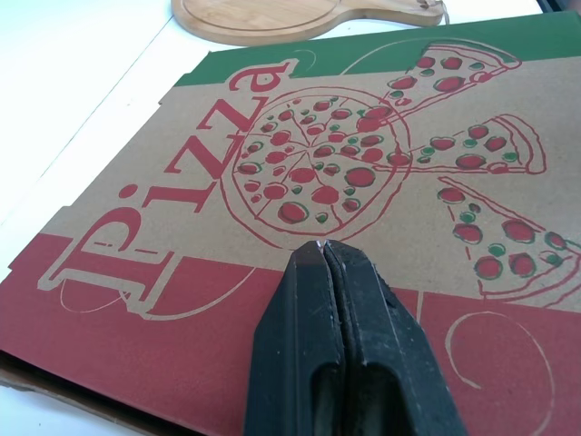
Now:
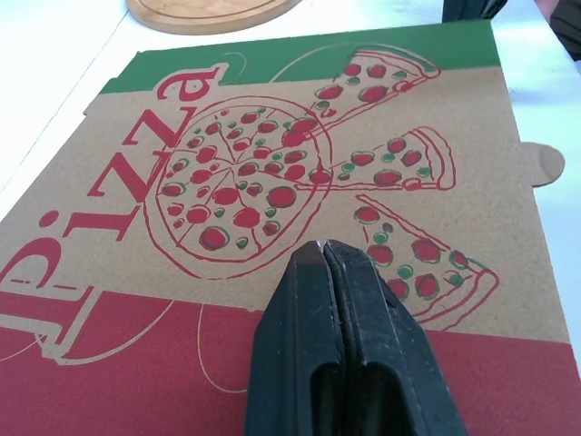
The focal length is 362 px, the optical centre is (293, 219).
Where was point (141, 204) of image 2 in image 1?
[217, 181]
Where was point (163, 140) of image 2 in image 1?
[237, 125]
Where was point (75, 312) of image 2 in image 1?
[157, 274]
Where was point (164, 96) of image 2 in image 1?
[236, 88]
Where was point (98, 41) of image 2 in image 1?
[165, 41]
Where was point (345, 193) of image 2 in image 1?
[426, 175]
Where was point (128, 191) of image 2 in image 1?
[204, 169]
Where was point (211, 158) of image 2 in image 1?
[286, 141]
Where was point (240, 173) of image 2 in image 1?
[315, 155]
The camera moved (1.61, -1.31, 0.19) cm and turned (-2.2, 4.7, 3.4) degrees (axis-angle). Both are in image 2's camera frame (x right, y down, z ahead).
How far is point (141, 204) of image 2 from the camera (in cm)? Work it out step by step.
Match in image 1: (217, 181)
Lens distortion: small
With the camera's turn undone = (217, 181) rotated by (2.2, -4.7, -3.4) degrees = (182, 172)
Shift in x = 182 − 141 = 41 px
Pixels from centre = 182 − 293 = -111 px
Depth = (focal length × move right − pixels from centre × move ahead) ÷ shift = (362 × 1.61 − (-111) × 0.19) ÷ 41 = (582.82 − (-21.09)) ÷ 41 = 603.91 ÷ 41 = 14.7 cm
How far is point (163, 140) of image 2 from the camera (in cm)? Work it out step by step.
Match in image 1: (237, 125)
Lens distortion: small
With the camera's turn undone = (237, 125) rotated by (2.2, -4.7, -3.4) degrees = (199, 113)
Shift in x = 199 − 163 = 36 px
Pixels from centre = 199 − 293 = -94 px
Depth = (focal length × move right − pixels from centre × move ahead) ÷ shift = (362 × 1.61 − (-94) × 0.19) ÷ 36 = (582.82 − (-17.86)) ÷ 36 = 600.68 ÷ 36 = 16.7 cm
